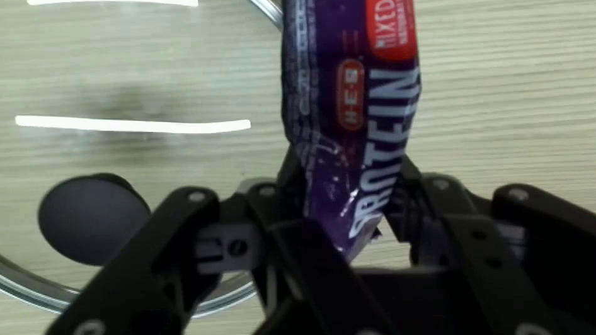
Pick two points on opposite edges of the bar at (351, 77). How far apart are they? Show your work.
Real size ≈ 3.7 cm
Opposite edges: (282, 78), (420, 77)
Apparent size = √((420 − 282)² + (78 − 77)²) = 138 px
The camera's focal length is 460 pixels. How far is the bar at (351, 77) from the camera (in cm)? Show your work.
Depth = focal length × real size / apparent size = 460 × 3.7 / 138 = 12.3 cm
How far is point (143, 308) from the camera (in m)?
0.087
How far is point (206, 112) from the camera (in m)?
0.289
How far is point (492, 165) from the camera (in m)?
0.312
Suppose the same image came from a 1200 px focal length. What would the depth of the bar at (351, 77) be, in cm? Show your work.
Depth = focal length × real size / apparent size = 1200 × 3.7 / 138 = 32.2 cm
